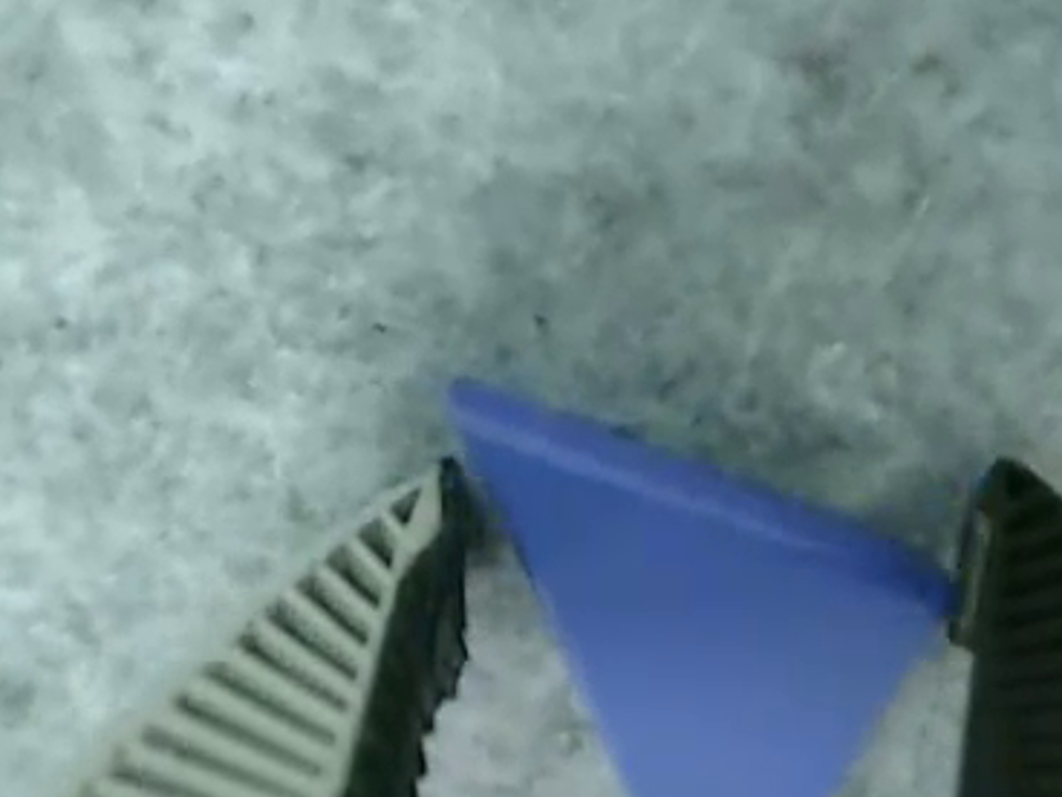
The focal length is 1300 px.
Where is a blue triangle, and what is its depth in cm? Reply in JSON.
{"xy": [720, 656], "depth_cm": 11.3}
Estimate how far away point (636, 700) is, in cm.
11.5
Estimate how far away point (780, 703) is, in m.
0.115
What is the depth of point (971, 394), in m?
0.109
